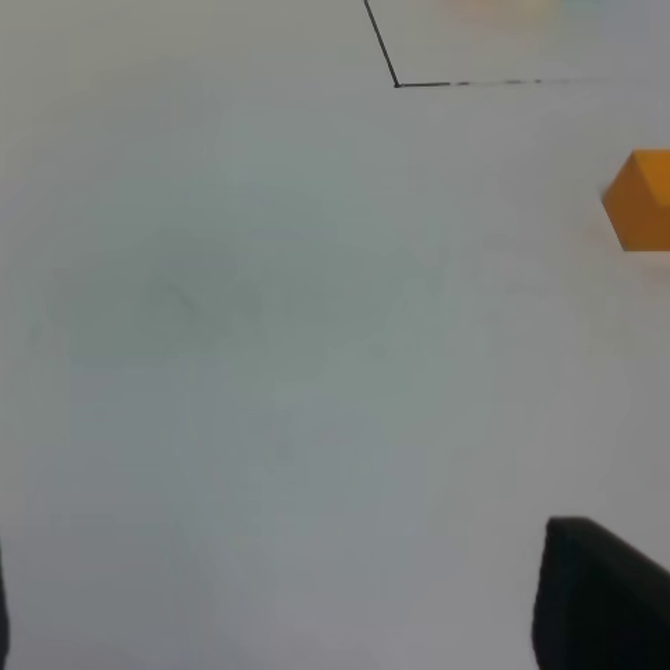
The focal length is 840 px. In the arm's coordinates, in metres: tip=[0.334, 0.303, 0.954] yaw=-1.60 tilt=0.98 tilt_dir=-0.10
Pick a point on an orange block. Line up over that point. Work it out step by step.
Orange block: pixel (652, 200)
Spot straight below the gripper: below the image
Offset right in the image ≈ 0.220 m
Offset up in the image ≈ 0.253 m
Image right, in the arm's axes = (cos(yaw), sin(yaw)) = (cos(-1.60), sin(-1.60)) = (-0.029, -1.000)
Image up, in the arm's axes = (-sin(yaw), cos(yaw)) = (1.000, -0.029)
Move = offset right × image right + offset up × image up = 0.220 × (-0.029, -1.000) + 0.253 × (1.000, -0.029) = (0.247, -0.227) m
Target = tip + move = (0.334, 0.303) + (0.247, -0.227) = (0.581, 0.076) m
Length of the move = √(0.247² + (-0.227)²) = 0.335 m
Already lined up (within 0.02 m)? 0.335 ≥ 0.02, so no
